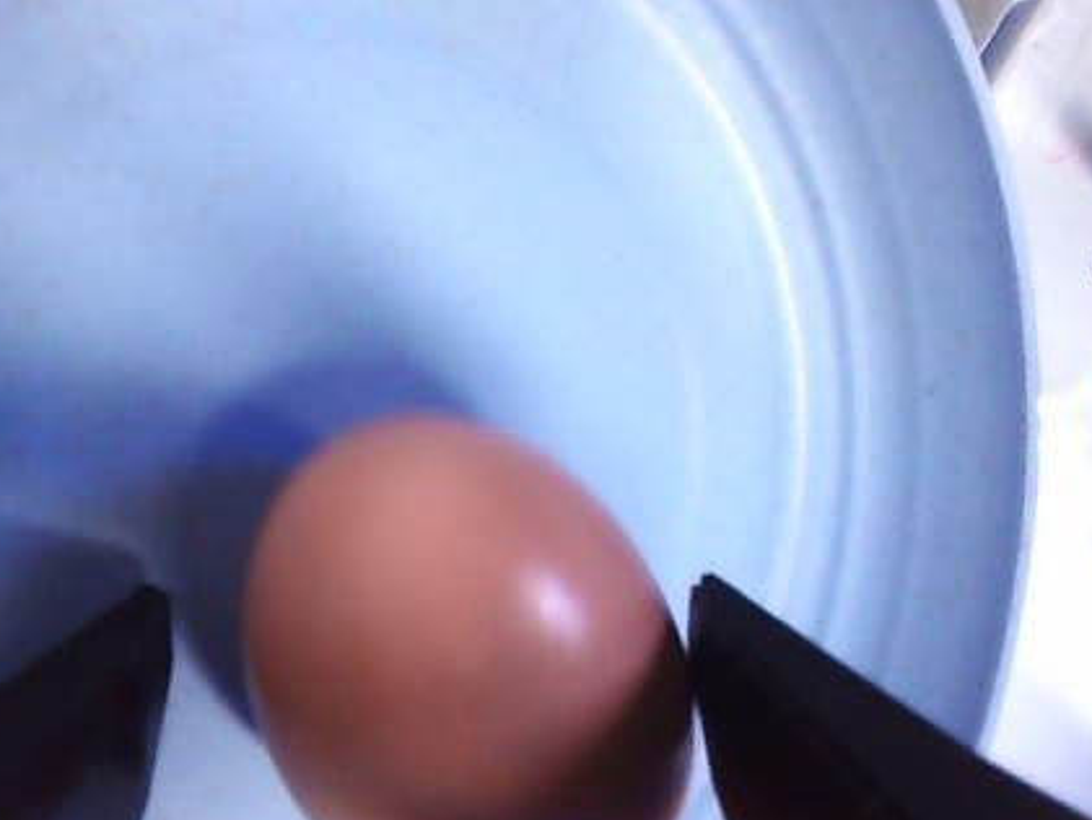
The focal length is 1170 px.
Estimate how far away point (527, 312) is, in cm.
16.0
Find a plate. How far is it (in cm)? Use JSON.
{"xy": [118, 102], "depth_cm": 13.5}
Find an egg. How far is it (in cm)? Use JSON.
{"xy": [470, 686], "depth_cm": 10.8}
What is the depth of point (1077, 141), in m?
0.335
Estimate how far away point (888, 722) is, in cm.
9.3
